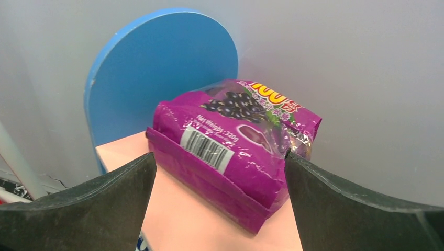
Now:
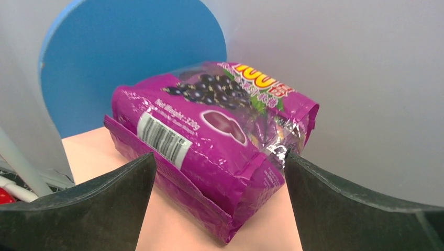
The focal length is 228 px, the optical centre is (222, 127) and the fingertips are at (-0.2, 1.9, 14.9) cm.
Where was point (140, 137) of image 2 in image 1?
[183, 146]
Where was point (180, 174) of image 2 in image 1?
[223, 178]
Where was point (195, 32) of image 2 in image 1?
[216, 53]
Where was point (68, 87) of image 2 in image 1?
[110, 101]
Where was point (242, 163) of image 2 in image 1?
[274, 168]
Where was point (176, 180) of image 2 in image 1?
[217, 183]
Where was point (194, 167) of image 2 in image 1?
[236, 172]
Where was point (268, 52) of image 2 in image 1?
[275, 71]
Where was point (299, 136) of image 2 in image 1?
[309, 145]
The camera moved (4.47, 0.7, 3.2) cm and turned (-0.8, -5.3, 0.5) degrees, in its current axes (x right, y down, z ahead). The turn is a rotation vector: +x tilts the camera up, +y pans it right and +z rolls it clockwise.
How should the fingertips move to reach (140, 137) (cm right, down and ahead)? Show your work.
In image 1: (183, 146)
Lens distortion: small
With the camera's turn undone = (183, 146) rotated by (0.8, 5.3, -0.5) degrees = (205, 143)
Parallax in x = 205 − 140 = 65 px
Pixels from centre = 205 − 222 = -17 px
Depth = (focal length × move right − pixels from centre × move ahead) / parallax = (228 × 4.47 − (-17) × 3.2) / 65 = (1019.16 − (-54.4)) / 65 = 1073.56 / 65 = 16.5 cm
Right of the camera = (x − centre x) × depth / focal length = (140 − 222) × 16.5 / 228 = -5.9 cm
Down from the camera = (y − centre y) × depth / focal length = (137 − 127) × 16.5 / 228 = 0.7 cm
Offset = (right, down, depth) − fingertips = (-5.9, 0.7, 16.5) − (-0.2, 1.9, 14.9) = (-5.7, -1.2, 1.6) cm
Between the fingers? no
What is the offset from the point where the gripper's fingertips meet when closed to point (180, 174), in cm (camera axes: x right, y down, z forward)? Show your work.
In image 1: (223, 178)
Lens distortion: small
With the camera's turn undone = (223, 178) rotated by (0.8, 5.3, -0.5) degrees = (245, 175)
Parallax in x = 245 − 180 = 65 px
Pixels from centre = 245 − 222 = 23 px
Depth = (focal length × move right − pixels from centre × move ahead) / parallax = (228 × 4.47 − 23 × 3.2) / 65 = (1019.16 − 73.6) / 65 = 945.56 / 65 = 14.5 cm
Right of the camera = (x − centre x) × depth / focal length = (180 − 222) × 14.5 / 228 = -2.7 cm
Down from the camera = (y − centre y) × depth / focal length = (174 − 127) × 14.5 / 228 = 3.0 cm
Offset = (right, down, depth) − fingertips = (-2.7, 3.0, 14.5) − (-0.2, 1.9, 14.9) = (-2.5, 1.1, -0.4) cm
Between the fingers? maybe
